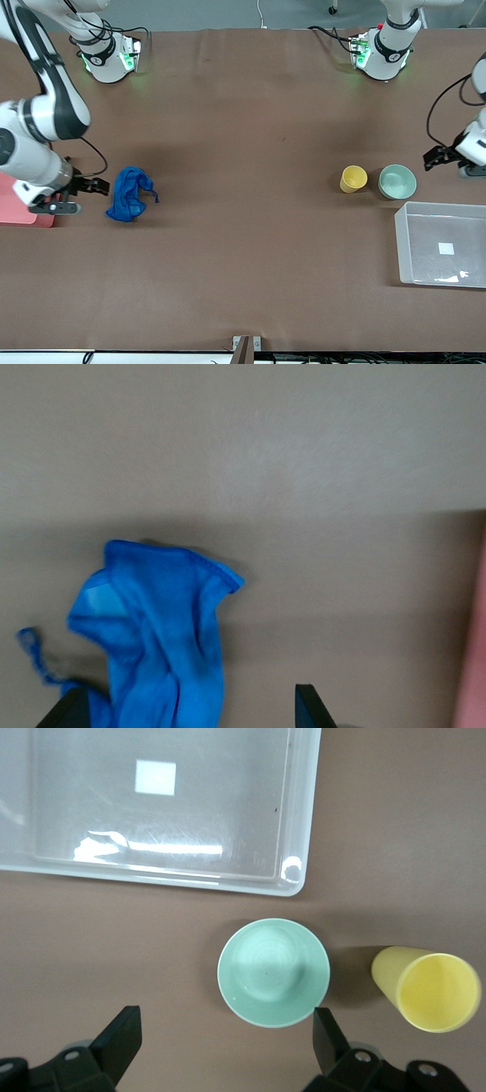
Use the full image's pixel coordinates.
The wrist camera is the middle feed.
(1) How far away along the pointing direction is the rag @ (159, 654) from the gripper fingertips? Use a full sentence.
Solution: The along-axis distance from the fingertips to the rag @ (159, 654) works out to 9.7 centimeters.
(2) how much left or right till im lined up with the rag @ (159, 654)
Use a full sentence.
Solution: The horizontal offset in the image from the tool tip to the rag @ (159, 654) is 3.0 centimeters to the left.
